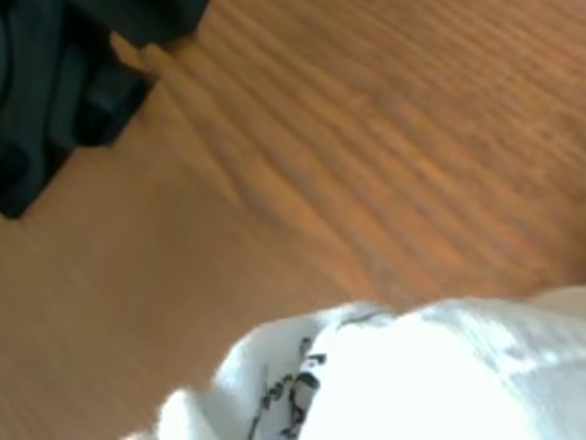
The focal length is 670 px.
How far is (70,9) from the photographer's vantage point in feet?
1.041

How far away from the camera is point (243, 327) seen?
0.273 meters

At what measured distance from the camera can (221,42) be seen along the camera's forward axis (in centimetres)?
31.6

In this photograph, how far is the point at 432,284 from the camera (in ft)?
0.833

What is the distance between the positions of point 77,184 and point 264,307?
0.113 meters

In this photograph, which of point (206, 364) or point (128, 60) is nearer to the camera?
point (206, 364)

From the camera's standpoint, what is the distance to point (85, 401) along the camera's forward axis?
28.7 centimetres

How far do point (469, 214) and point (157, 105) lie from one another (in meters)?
0.155

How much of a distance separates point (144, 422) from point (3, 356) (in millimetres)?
78

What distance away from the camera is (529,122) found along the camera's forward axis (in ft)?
0.848

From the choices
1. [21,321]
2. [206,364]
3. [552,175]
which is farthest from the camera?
[21,321]

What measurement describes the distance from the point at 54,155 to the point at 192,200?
0.074m

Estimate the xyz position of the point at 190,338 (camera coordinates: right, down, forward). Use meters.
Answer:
(-0.041, 0.048, 0.280)

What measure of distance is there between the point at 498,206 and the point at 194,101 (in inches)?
5.77

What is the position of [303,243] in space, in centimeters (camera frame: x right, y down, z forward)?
(0.5, 0.9, 27.5)

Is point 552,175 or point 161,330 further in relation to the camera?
point 161,330

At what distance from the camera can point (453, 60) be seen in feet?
0.905

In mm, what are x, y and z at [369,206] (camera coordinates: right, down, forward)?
(31, -6, 270)

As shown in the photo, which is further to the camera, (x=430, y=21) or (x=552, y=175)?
(x=430, y=21)

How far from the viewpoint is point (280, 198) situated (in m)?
0.284

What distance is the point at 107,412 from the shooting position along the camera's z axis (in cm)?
28.2

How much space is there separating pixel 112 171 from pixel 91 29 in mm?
73

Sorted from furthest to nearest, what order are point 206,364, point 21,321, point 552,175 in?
1. point 21,321
2. point 206,364
3. point 552,175
